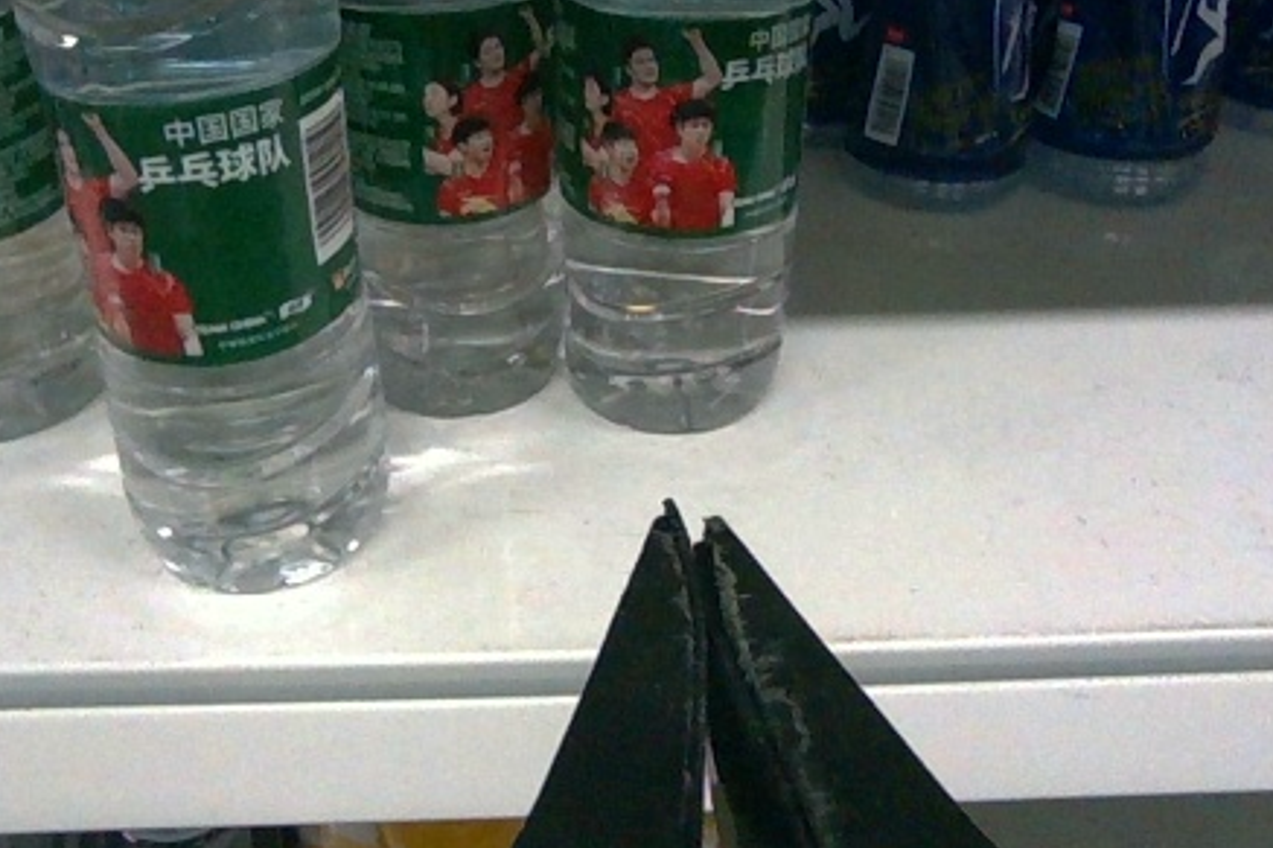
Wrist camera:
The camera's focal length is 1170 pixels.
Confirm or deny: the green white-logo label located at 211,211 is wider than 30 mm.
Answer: yes
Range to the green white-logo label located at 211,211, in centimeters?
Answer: Depth: 21.6 cm.
